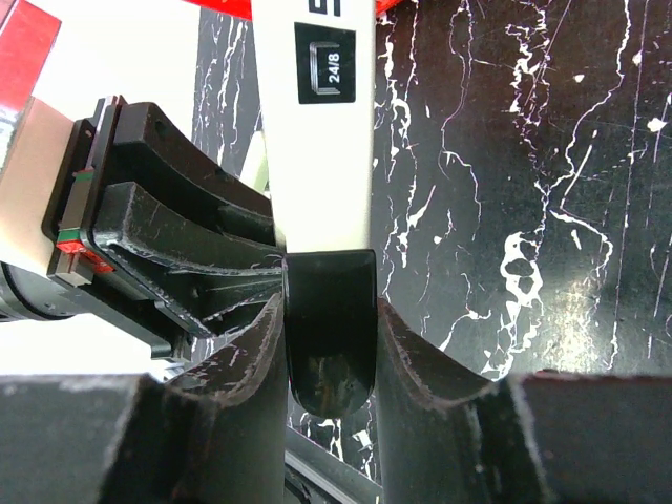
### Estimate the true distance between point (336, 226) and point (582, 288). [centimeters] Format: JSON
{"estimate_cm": 17.2}

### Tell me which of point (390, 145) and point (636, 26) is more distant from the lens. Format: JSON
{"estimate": "point (390, 145)"}

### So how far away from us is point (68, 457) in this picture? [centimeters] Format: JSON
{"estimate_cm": 3.0}

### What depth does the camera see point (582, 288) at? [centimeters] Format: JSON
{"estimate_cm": 22.0}

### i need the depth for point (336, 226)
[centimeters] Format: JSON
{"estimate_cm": 11.1}

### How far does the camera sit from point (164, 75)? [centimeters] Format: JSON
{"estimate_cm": 64.5}

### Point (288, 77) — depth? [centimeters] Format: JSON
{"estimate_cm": 9.1}

